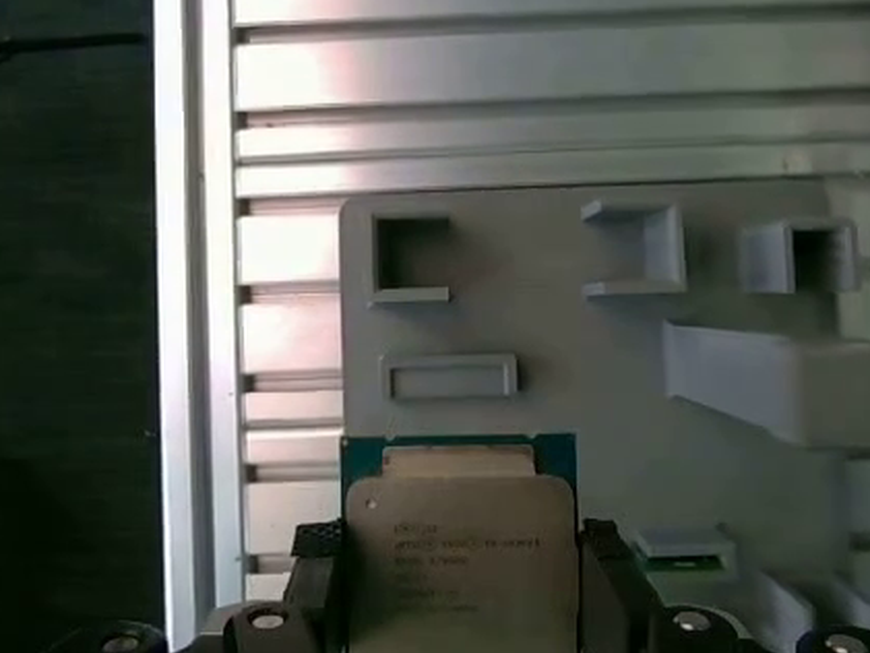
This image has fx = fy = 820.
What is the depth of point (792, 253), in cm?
32.1
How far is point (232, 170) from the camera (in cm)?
37.5
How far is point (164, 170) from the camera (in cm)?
37.5
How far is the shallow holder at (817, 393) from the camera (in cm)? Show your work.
Physical size ~ 2.9 cm
Edges: (771, 435), (781, 334)
Size in pixels = sqrt((781 - 771)**2 + (435 - 334)**2) = 101 px
Depth = focal length * physical size / size in pixels = 820 * 2.9 / 101 = 23.5 cm
